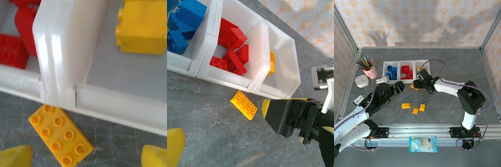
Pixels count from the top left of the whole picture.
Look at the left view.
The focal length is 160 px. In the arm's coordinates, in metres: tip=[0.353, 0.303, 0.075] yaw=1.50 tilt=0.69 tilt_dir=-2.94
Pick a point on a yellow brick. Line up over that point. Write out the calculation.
Yellow brick: at (61, 137)
Spot straight below the gripper: (99, 143)
Gap right in the image ≈ -0.033 m
Gap up in the image ≈ 0.006 m
Image right, in the arm's axes = (cos(yaw), sin(yaw)) = (cos(1.50), sin(1.50)) = (0.071, 0.997)
Image up, in the arm's axes = (-sin(yaw), cos(yaw)) = (-0.997, 0.071)
Move = gap right · image right + gap up · image up = -0.033 · (0.071, 0.997) + 0.006 · (-0.997, 0.071) = (-0.008, -0.032) m
Target = tip + move = (0.353, 0.303) + (-0.008, -0.032) = (0.345, 0.271) m
Length of the move = √((-0.008)² + (-0.032)²) = 0.033 m
Lined up before the move (within 0.02 m)? 0.033 ≥ 0.02, so no
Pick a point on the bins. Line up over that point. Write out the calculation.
Bins: at (136, 107)
Spot straight below the gripper: (99, 143)
Gap right in the image ≈ 0.032 m
Gap up in the image ≈ 0.027 m
Image right, in the arm's axes = (cos(yaw), sin(yaw)) = (cos(1.50), sin(1.50)) = (0.071, 0.997)
Image up, in the arm's axes = (-sin(yaw), cos(yaw)) = (-0.997, 0.071)
Move = gap right · image right + gap up · image up = 0.032 · (0.071, 0.997) + 0.027 · (-0.997, 0.071) = (-0.025, 0.034) m
Target = tip + move = (0.353, 0.303) + (-0.025, 0.034) = (0.328, 0.337) m
Length of the move = √((-0.025)² + 0.034²) = 0.042 m
Lined up before the move (within 0.02 m)? 0.042 ≥ 0.02, so no
